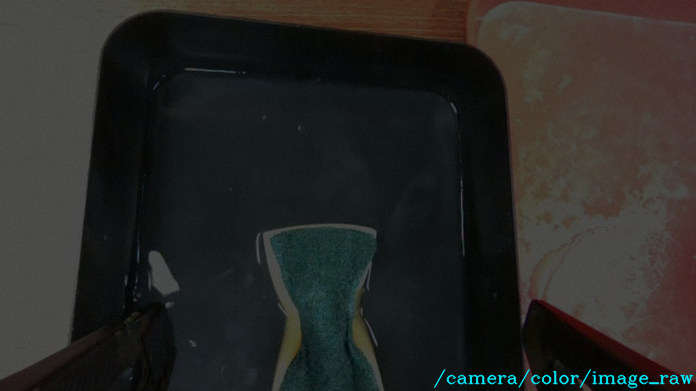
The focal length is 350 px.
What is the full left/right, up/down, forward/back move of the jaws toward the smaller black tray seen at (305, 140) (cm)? left 2.3 cm, up 1.4 cm, forward 11.8 cm
